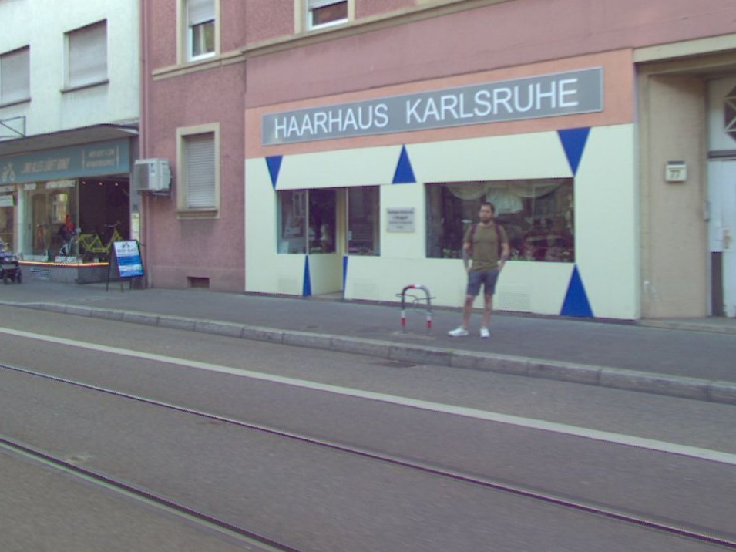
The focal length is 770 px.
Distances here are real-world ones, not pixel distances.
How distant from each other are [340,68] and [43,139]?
9.24 m

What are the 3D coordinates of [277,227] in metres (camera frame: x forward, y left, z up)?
(14.98, 1.78, 0.93)

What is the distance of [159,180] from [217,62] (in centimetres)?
289

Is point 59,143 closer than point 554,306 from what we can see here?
No

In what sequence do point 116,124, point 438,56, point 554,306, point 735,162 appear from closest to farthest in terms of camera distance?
point 735,162
point 554,306
point 438,56
point 116,124

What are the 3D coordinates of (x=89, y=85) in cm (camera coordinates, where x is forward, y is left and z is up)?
(1943, 726, 480)

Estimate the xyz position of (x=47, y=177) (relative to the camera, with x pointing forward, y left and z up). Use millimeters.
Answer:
(20663, 8824, 2620)

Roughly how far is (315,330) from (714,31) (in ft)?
21.5

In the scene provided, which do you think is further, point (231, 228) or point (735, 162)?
point (231, 228)

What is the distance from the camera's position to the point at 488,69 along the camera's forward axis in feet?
39.1

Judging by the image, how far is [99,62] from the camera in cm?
1910

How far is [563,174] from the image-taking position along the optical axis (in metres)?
11.2

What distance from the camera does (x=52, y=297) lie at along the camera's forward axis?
18.1 metres

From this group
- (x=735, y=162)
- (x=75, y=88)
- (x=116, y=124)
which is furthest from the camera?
(x=75, y=88)

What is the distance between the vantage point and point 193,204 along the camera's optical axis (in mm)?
17180

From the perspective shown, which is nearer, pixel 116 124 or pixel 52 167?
pixel 116 124

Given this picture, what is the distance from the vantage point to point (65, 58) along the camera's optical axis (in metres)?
20.0

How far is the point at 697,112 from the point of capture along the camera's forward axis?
416 inches

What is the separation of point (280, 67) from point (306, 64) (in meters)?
0.74

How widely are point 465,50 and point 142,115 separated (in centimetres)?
881

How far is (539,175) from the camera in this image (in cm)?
1148

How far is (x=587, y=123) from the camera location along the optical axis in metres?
11.0

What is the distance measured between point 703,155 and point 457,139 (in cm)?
362
